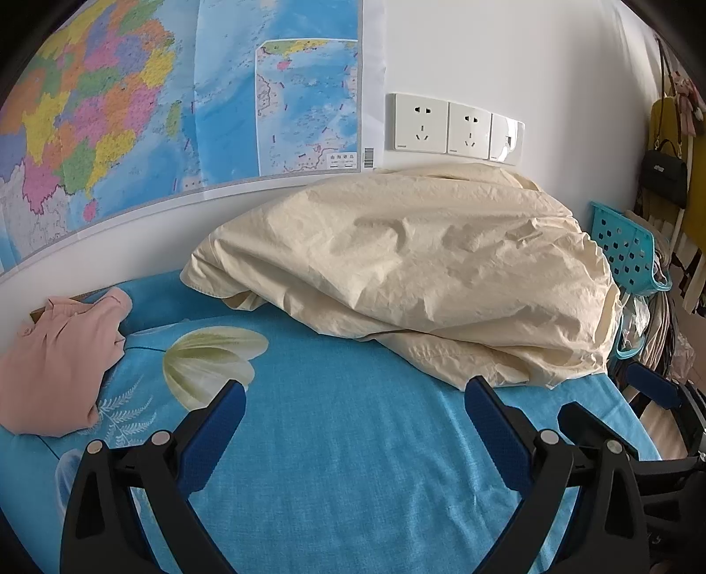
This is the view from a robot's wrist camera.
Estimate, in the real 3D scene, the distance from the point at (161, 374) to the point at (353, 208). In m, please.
0.291m
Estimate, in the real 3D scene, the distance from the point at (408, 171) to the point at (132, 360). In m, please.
0.451m
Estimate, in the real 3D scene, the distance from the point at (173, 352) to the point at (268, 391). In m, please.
0.144m
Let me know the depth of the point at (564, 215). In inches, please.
11.0in
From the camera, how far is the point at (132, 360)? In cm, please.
26.1cm
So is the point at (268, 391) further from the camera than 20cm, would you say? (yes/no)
yes
